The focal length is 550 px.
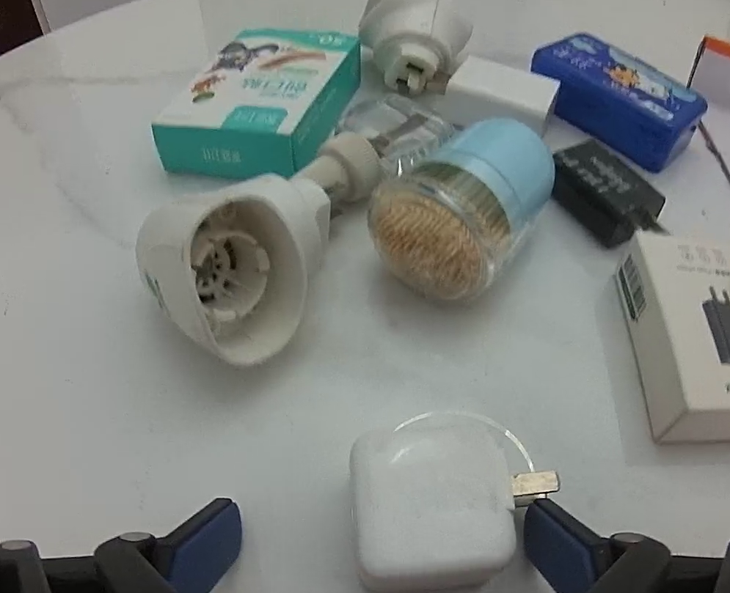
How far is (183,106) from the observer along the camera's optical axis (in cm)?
23.2

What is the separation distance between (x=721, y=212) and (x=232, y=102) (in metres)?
0.243

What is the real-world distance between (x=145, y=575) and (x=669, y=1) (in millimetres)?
615

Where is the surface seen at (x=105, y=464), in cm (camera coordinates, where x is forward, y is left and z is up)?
(16.4, 8.8, -5.3)

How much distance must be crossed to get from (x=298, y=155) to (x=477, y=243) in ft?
0.308

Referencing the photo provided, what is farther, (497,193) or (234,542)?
(497,193)

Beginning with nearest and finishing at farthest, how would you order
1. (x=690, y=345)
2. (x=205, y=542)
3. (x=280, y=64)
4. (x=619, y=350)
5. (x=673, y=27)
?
(x=205, y=542), (x=690, y=345), (x=619, y=350), (x=280, y=64), (x=673, y=27)

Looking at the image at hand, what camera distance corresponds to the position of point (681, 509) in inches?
5.88

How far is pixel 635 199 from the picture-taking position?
207 mm

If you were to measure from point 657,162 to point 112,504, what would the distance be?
0.282 metres

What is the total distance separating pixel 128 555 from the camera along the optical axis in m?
0.086

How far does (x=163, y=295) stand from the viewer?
161mm

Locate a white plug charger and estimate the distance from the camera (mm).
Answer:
[427, 506], 127 mm

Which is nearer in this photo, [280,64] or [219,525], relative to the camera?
[219,525]

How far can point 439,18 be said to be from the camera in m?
0.265

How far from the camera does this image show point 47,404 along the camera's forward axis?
17.8cm

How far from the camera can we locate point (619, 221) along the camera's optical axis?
0.671 ft

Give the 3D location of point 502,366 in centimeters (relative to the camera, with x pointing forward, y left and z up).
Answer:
(18.3, -4.7, -2.4)
